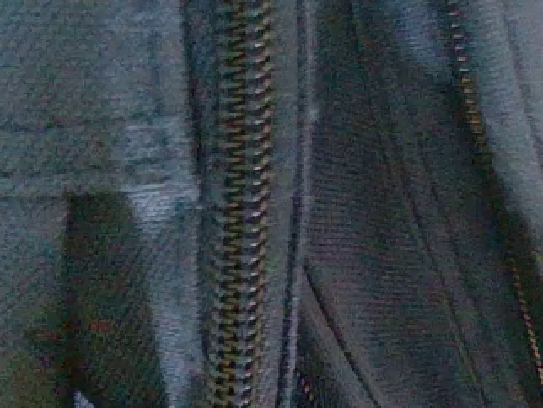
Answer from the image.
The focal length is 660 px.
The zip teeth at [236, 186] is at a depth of 74 millimeters.
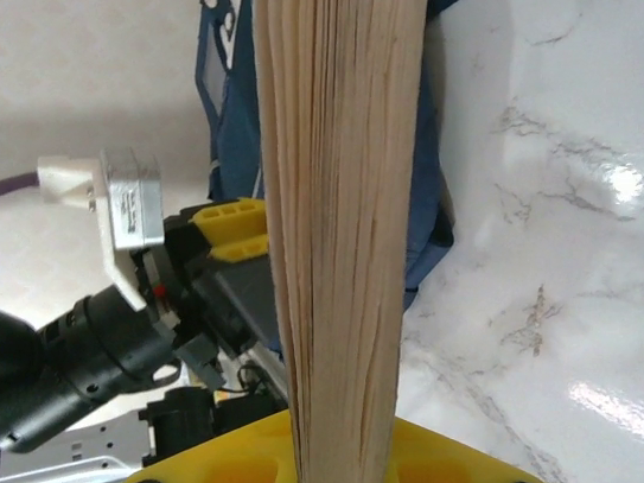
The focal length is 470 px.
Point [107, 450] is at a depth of 462 millimeters.
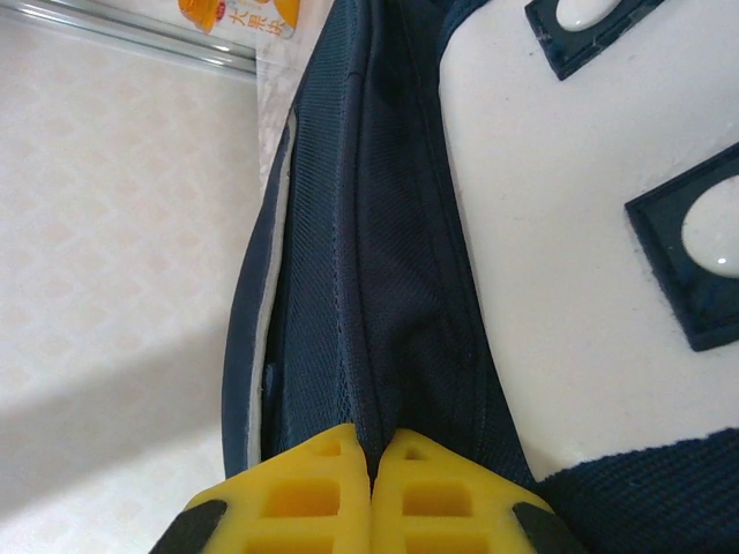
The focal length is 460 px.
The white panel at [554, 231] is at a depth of 89 millimeters.
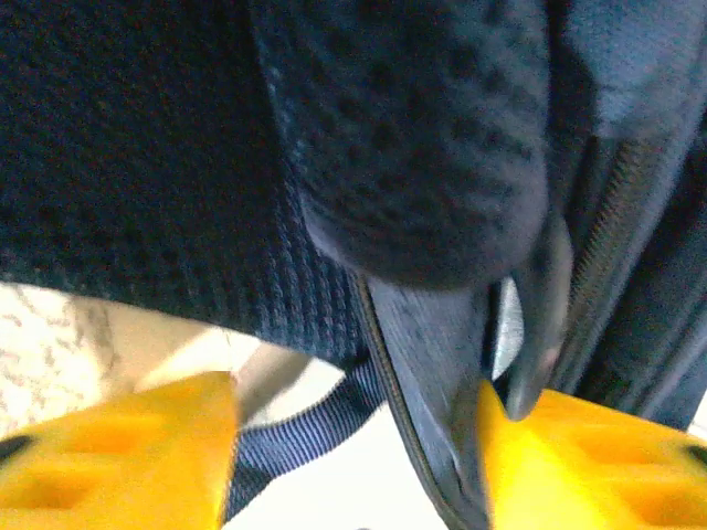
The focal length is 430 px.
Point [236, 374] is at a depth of 102 millimeters.
